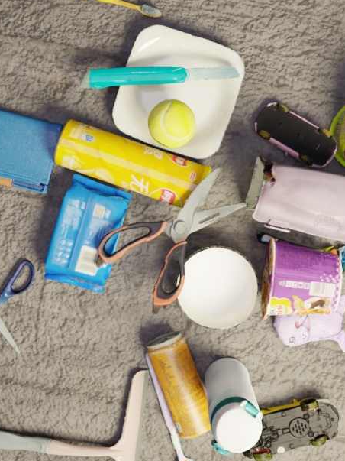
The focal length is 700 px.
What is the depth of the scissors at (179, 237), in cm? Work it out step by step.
Edge pixels: (246, 202), (155, 312)
Actual span across the view ≈ 19.6 cm
Span in the image = √((246 − 155)² + (312 − 202)²) = 143 px
Distance from the camera = focal length × actual span ÷ span in the image = 700 × 19.6 ÷ 143 = 95.9 cm
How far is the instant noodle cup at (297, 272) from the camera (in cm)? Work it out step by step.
Edge pixels: (262, 277), (342, 277)
Actual span across the view ≈ 11.1 cm
Span in the image = 342 − 262 = 80 px
Distance from the camera = focal length × actual span ÷ span in the image = 700 × 11.1 ÷ 80 = 97.1 cm
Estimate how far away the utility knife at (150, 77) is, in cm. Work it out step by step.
Edge pixels: (81, 81), (238, 73)
Actual span across the view ≈ 21.9 cm
Span in the image = √((238 − 81)² + (81 − 73)²) = 157 px
Distance from the camera = focal length × actual span ÷ span in the image = 700 × 21.9 ÷ 157 = 97.6 cm
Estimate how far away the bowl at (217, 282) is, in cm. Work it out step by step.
Edge pixels: (216, 246), (216, 329)
Actual span across the view ≈ 11.8 cm
Span in the image = 329 − 246 = 83 px
Distance from the camera = focal length × actual span ÷ span in the image = 700 × 11.8 ÷ 83 = 99.5 cm
